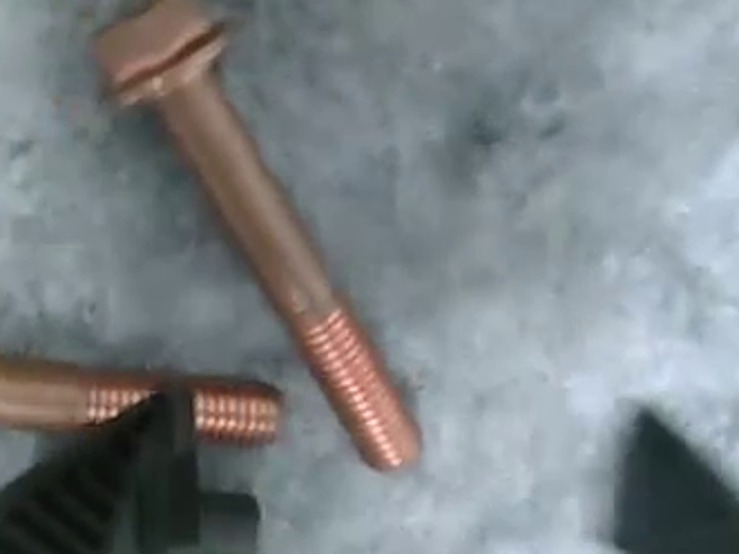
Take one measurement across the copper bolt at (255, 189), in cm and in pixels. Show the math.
Physical size ≈ 7.1 cm
Opposite edges: (137, 17), (412, 416)
Apparent size = √((412 - 137)² + (416 - 17)²) = 485 px
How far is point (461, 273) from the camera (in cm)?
14.9
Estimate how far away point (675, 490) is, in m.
0.105
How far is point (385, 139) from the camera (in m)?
0.145
